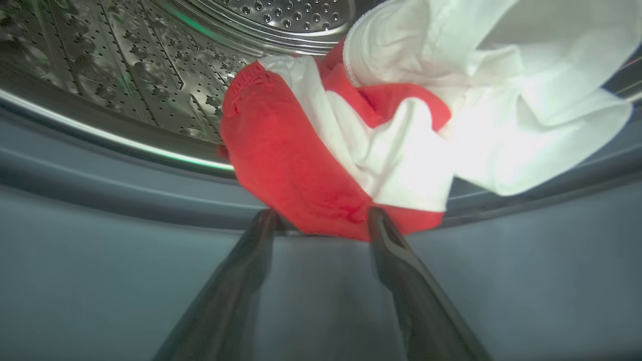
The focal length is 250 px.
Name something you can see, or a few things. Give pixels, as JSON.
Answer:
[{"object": "clothes", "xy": [311, 151]}]

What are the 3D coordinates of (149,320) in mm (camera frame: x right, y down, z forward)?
(-67, 50, 92)

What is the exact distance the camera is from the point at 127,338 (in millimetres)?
89

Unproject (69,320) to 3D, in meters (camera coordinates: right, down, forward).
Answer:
(-0.093, 0.047, 0.085)

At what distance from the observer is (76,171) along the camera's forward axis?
0.358 ft

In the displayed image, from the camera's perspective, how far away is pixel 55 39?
20.1 cm

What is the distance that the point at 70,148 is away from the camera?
0.116m

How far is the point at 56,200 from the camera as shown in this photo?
0.099 metres

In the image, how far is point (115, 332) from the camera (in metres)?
0.088

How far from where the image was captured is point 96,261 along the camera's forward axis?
0.314 ft

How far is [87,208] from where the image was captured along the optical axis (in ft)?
0.340
